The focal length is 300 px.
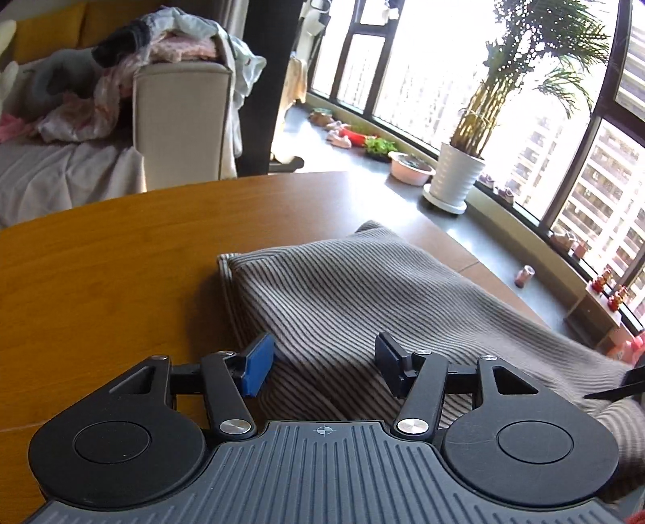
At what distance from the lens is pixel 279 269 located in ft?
0.633

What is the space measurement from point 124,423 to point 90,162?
75.1 cm

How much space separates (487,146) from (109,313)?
2.234 metres

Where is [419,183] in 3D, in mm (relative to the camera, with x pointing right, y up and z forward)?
(693, 592, 2025)

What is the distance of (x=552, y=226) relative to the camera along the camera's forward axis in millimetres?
1529

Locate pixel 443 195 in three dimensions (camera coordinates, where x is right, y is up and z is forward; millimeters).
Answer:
(764, 446, 1761)

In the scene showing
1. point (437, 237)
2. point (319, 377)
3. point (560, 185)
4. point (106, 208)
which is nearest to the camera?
point (319, 377)

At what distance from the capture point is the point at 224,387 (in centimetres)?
7.8

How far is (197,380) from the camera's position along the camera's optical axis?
0.291 feet

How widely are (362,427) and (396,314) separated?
0.425 ft

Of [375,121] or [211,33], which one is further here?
[375,121]

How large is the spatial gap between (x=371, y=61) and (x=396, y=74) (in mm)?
406

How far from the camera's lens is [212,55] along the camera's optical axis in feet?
1.961

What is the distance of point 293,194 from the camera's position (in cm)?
38.9

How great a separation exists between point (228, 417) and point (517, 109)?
223.0 centimetres

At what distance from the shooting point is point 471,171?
1.589m

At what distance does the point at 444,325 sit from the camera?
18.2cm

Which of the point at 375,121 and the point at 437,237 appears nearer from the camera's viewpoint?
the point at 437,237

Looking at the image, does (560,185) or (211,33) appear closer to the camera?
(211,33)

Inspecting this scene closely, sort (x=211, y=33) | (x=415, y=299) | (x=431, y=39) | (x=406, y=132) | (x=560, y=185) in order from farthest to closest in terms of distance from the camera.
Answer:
1. (x=406, y=132)
2. (x=431, y=39)
3. (x=560, y=185)
4. (x=211, y=33)
5. (x=415, y=299)

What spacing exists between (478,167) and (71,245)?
188.5cm

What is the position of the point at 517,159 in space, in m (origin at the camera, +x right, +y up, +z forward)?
(1.309, 0.713, 1.625)

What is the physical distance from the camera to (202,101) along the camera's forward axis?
596mm
